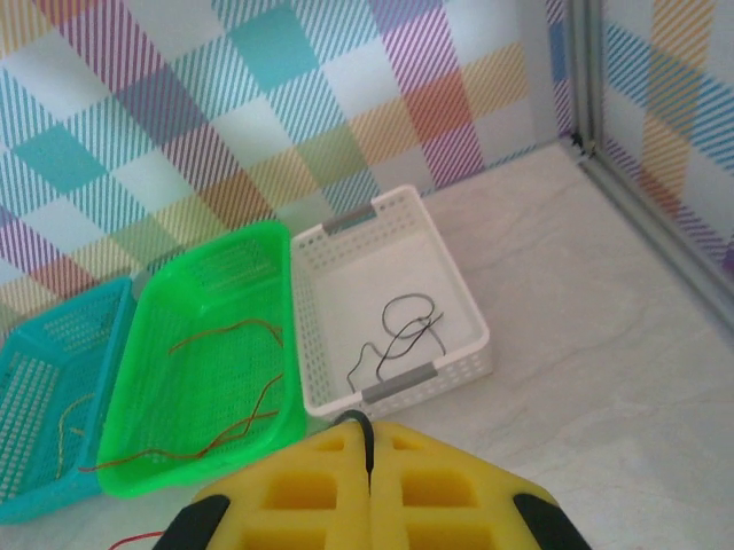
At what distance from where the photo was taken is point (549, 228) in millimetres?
607

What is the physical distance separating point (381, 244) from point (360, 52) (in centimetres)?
27.1

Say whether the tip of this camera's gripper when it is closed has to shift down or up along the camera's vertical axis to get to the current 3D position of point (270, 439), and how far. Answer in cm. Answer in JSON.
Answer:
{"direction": "down", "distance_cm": 12.9}

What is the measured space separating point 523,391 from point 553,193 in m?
0.307

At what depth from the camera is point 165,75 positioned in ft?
1.906

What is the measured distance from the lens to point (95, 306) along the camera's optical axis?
0.768 m

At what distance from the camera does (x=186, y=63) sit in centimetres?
57.5

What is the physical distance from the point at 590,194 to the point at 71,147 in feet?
2.380

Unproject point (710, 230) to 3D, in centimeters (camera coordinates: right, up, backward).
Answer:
(41.8, 5.5, -53.4)

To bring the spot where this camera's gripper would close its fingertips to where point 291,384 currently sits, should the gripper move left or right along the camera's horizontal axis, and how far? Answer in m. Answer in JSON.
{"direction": "left", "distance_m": 0.077}

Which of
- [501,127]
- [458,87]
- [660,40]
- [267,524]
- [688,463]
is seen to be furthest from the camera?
[501,127]

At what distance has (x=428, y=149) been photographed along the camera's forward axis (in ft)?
2.352

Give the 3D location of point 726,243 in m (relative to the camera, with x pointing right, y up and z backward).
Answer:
(0.420, 0.038, -0.514)

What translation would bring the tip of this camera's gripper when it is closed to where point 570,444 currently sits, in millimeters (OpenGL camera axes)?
(202, -128, -343)

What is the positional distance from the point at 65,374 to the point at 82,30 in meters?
0.583

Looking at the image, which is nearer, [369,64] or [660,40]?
[660,40]

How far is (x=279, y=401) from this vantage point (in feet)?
1.947

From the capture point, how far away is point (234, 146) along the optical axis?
26.15 inches

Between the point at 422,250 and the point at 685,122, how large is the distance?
348 millimetres

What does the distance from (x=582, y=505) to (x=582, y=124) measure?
554 mm

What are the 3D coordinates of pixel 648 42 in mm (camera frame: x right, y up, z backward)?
(328, 267, -510)

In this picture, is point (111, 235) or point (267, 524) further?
point (111, 235)

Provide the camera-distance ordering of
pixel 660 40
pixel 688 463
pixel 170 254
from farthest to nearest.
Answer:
pixel 170 254, pixel 660 40, pixel 688 463

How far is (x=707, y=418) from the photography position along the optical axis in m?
0.405

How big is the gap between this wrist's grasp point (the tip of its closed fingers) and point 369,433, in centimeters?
1.2

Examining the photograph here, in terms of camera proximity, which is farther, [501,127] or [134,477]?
[501,127]

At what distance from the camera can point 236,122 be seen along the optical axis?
2.097 feet
